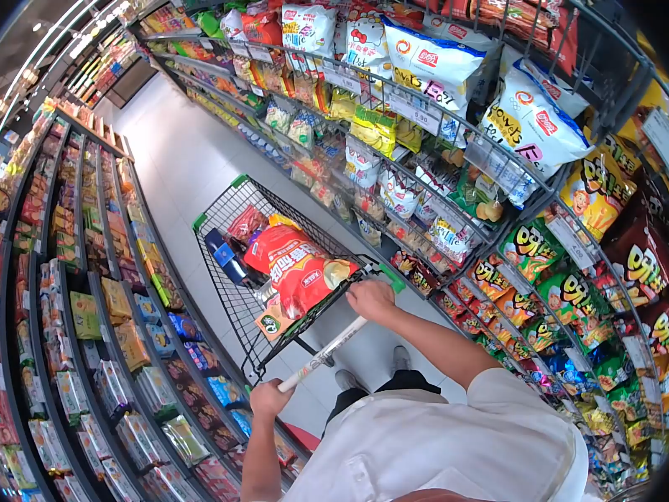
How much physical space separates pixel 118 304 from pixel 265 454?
121.1cm

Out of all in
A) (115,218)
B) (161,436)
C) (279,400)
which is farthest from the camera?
(115,218)

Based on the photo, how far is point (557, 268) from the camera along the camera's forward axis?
1.498 ft

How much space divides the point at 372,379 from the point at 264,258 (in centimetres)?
94.8

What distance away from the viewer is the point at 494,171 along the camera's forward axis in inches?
13.30

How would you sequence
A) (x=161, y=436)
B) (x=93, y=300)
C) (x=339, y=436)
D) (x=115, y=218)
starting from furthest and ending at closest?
(x=115, y=218), (x=93, y=300), (x=161, y=436), (x=339, y=436)

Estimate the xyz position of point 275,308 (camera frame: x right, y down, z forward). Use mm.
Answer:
(-220, 215, 928)

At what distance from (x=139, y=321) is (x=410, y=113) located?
5.125 feet

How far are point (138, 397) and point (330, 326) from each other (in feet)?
3.481

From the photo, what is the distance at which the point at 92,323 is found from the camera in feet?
2.609

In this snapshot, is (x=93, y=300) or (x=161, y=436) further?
(x=93, y=300)

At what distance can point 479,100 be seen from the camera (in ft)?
1.346

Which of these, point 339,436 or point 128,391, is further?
point 128,391

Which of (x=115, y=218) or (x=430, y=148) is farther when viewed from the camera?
(x=115, y=218)

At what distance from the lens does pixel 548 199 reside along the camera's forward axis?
0.869 ft

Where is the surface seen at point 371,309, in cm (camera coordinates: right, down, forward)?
(8.5, 13.1, 56.9)

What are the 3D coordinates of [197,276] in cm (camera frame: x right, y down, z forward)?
(-108.9, 19.1, 183.9)

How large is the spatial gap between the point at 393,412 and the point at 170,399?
1090mm

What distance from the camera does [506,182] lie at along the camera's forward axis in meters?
0.330

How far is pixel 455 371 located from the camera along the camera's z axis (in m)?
0.389

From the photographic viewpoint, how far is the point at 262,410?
0.527 meters

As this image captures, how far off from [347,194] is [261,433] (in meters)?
1.162

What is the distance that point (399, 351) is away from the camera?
4.360ft
